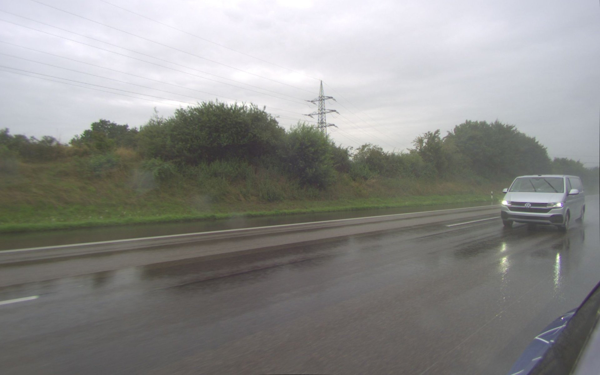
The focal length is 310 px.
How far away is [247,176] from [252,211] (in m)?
3.82

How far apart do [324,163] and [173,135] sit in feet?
34.7

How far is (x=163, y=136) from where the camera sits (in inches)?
766

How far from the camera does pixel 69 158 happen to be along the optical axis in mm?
16516

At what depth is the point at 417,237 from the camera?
8.54 m

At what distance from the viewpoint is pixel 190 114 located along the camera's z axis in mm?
20370

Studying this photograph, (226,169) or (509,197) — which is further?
(226,169)

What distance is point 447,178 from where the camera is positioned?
4136 cm

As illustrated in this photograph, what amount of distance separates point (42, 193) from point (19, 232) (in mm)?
4202

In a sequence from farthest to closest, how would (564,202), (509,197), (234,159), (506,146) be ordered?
(506,146) > (234,159) > (509,197) > (564,202)

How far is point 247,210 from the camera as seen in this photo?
57.5 feet

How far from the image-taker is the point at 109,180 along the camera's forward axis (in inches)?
614

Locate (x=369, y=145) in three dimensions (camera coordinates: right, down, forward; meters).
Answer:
(7.73, -3.90, 32.79)

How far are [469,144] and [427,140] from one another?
538 inches

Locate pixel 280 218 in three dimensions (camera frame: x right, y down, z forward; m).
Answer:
(-0.99, 2.14, 20.05)

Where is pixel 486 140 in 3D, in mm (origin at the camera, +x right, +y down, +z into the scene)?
(31989, -7005, 52170)

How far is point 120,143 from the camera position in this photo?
19.2 meters

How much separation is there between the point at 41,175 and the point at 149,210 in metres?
5.18

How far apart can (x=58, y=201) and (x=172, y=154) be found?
7.00 m

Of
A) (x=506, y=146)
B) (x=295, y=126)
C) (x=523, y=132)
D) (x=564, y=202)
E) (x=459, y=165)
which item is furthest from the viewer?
(x=523, y=132)

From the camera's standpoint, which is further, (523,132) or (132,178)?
(523,132)

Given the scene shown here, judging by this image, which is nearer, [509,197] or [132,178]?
[509,197]

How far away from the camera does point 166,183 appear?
57.2 feet
